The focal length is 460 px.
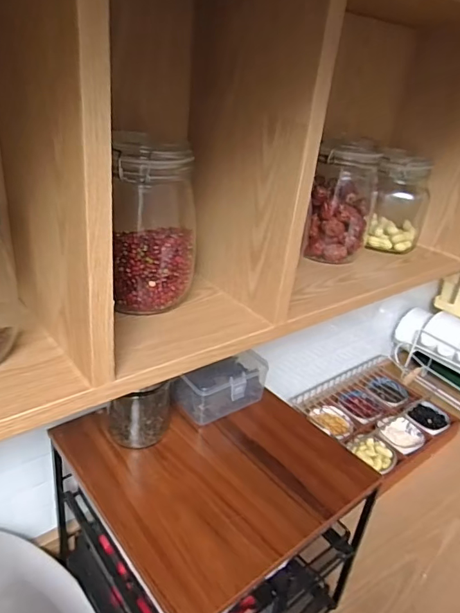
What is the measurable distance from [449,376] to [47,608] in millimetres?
1027

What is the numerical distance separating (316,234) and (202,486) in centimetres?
36.3

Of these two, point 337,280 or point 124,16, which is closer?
point 124,16

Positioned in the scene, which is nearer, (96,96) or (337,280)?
(96,96)

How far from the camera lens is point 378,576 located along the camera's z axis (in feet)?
2.392

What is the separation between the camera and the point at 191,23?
1.547 ft

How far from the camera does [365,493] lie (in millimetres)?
543

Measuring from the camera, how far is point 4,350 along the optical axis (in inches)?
14.67

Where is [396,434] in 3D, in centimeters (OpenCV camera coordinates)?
(35.7, 27.5, 98.1)

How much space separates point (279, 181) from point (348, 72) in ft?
1.039

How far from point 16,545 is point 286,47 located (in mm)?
685

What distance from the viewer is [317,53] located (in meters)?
0.366

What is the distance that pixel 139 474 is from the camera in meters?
0.526

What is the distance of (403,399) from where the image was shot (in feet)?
3.613

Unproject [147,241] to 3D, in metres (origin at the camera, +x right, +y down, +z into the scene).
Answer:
(-0.077, -0.061, 0.428)

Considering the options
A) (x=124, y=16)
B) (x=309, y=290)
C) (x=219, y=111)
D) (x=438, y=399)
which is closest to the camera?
(x=124, y=16)

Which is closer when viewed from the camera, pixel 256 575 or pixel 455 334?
pixel 256 575

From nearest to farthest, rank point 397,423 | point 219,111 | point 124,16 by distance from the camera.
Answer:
point 124,16 < point 219,111 < point 397,423

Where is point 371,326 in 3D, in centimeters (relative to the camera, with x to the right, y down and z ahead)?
(37.0, 5.1, 119.5)

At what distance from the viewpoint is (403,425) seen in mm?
1008

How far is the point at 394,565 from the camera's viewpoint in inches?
29.66

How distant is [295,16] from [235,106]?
101 mm

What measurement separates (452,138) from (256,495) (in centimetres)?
59.3
